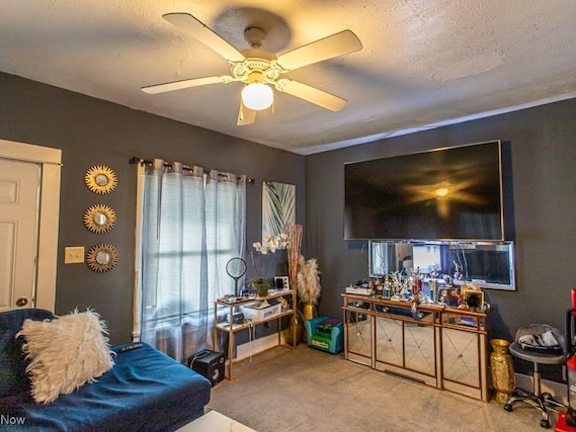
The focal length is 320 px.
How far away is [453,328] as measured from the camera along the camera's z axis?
2.84m

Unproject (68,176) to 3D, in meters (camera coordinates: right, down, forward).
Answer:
(-1.69, -0.30, 2.51)

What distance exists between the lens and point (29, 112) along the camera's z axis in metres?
2.36

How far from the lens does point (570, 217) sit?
263cm

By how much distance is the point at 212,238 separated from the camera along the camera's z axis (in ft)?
10.9

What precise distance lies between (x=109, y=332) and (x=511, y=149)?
12.7 feet

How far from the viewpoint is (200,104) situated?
279 centimetres

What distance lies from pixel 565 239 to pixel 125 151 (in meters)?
3.81

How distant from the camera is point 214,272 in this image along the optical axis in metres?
3.34

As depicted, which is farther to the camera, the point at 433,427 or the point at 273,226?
the point at 273,226

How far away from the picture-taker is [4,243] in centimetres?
224

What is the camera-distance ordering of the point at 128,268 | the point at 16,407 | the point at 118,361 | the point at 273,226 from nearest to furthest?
the point at 16,407 < the point at 118,361 < the point at 128,268 < the point at 273,226

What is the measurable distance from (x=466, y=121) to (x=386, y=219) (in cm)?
125

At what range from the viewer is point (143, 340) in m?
2.83

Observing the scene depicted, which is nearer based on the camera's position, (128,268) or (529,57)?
(529,57)

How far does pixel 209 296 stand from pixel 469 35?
298 centimetres

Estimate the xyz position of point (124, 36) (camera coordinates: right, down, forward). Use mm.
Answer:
(-920, -1006, 1827)

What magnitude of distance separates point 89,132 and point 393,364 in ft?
11.3

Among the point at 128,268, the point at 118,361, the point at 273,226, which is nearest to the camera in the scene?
the point at 118,361

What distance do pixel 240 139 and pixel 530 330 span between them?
3.38 meters

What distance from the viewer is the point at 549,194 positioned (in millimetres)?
2721

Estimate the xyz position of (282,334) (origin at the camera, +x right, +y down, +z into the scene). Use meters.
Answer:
(-0.06, 1.48, 4.03)

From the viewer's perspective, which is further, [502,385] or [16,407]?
[502,385]
